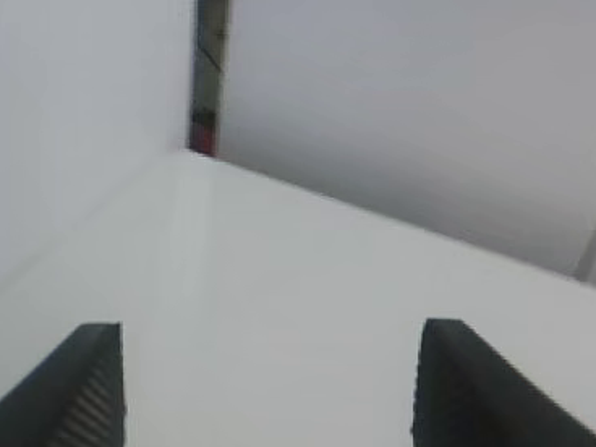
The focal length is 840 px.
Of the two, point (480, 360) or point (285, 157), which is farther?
point (285, 157)

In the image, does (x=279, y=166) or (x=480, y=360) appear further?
(x=279, y=166)

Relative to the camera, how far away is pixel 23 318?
53.9 cm

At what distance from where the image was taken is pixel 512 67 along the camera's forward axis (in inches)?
26.21

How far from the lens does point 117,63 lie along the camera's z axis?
60.5 centimetres

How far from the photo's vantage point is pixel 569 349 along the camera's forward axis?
588mm

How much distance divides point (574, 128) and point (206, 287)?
1.047 feet

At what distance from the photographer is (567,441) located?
0.088 metres

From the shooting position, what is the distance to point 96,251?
601 millimetres

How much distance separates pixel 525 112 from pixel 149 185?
31.0 cm

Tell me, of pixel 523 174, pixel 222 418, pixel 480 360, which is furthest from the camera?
pixel 523 174

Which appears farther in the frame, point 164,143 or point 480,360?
point 164,143

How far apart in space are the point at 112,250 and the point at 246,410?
0.567 ft

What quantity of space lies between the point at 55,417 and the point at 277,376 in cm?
44.3

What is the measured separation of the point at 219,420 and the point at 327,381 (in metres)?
0.076

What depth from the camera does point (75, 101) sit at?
22.33 inches

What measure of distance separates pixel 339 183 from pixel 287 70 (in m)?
0.122

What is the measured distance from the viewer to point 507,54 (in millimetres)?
661

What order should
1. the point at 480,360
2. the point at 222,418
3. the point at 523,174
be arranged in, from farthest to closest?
the point at 523,174
the point at 222,418
the point at 480,360

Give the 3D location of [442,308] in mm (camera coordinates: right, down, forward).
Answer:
(103, 60, 603)

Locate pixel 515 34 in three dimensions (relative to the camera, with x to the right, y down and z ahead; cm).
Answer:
(17.0, -14.7, 65.1)

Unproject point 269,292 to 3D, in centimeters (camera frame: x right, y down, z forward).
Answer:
(-2.0, 4.8, 59.2)

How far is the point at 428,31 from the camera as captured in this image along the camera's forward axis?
68.2 centimetres
